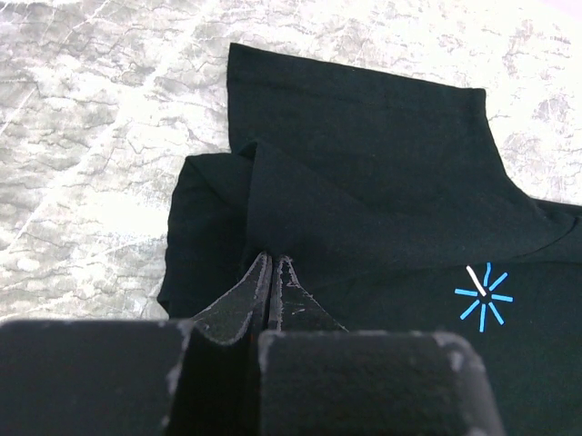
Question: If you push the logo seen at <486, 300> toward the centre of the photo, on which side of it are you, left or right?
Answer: right

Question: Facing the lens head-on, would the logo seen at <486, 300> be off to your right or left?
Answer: left

